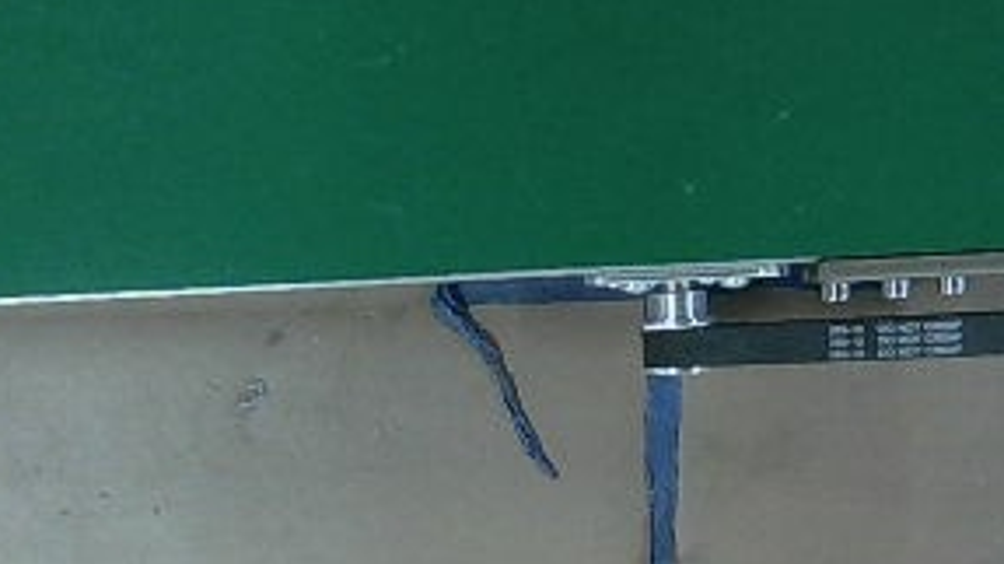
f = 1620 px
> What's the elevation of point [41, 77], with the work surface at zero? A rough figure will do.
Around 7cm.
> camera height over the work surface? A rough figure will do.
Around 46cm.
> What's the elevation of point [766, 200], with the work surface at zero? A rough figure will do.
Around 7cm.
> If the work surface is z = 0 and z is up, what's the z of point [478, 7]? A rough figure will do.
Around 7cm.
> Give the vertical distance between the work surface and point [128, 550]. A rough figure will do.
Around 0cm.
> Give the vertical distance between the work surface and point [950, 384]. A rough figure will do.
Around 0cm.
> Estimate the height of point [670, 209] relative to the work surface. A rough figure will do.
Around 7cm.
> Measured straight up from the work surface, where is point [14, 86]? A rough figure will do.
Around 7cm.
